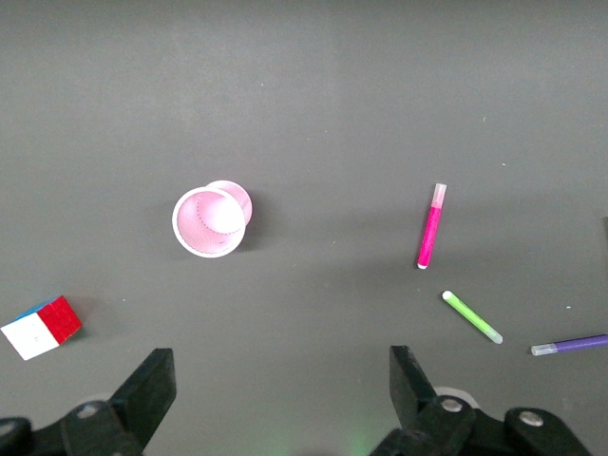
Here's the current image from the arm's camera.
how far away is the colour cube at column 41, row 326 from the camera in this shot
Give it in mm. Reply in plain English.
About 529 millimeters from the camera.

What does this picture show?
A grey surface with several small colourful objects spread out on it, including a cup, a cube and some markers, with black gripper fingers at the bottom edge.

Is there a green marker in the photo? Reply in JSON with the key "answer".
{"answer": "yes"}

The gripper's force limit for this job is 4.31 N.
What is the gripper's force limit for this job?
4.31 N

